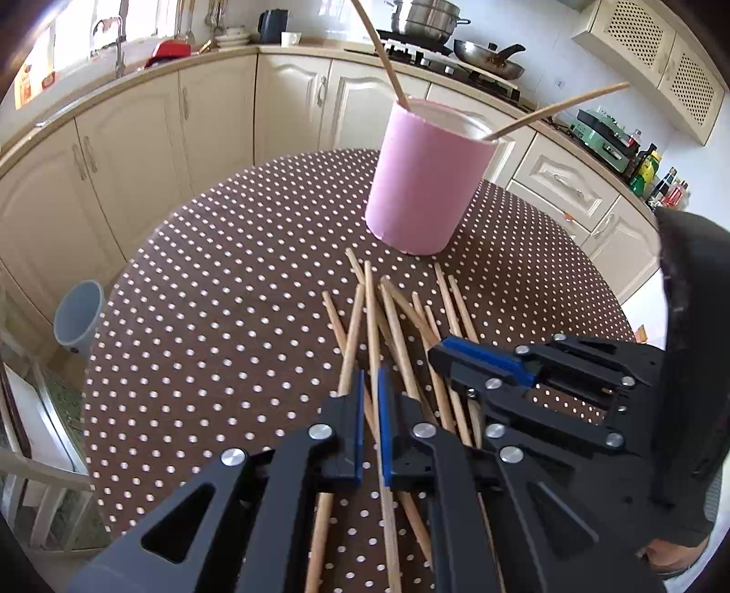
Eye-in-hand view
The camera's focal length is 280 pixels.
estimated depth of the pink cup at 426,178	19.7 centimeters
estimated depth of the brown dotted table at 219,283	20.1 centimeters
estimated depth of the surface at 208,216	24.0 centimeters
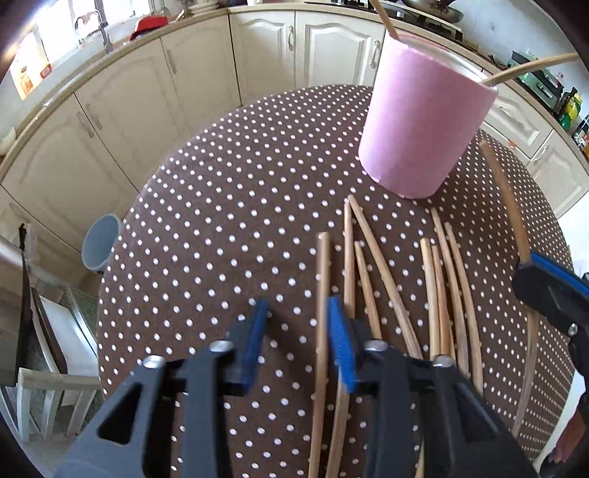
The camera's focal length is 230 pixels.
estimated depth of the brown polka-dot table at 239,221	17.2 centimeters
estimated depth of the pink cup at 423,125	11.0 centimeters
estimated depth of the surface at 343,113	23.9 centimeters
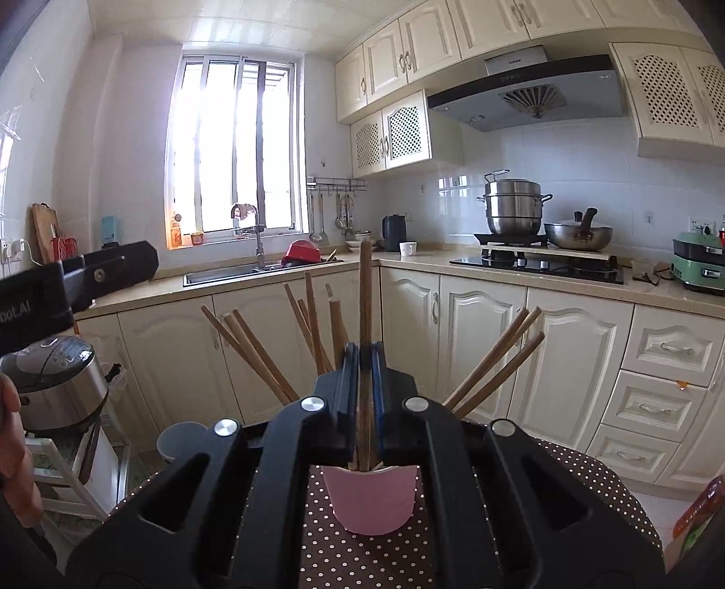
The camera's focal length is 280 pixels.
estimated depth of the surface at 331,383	9.8 centimeters
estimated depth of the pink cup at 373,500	18.5 centimeters
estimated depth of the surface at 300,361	139.3 centimeters
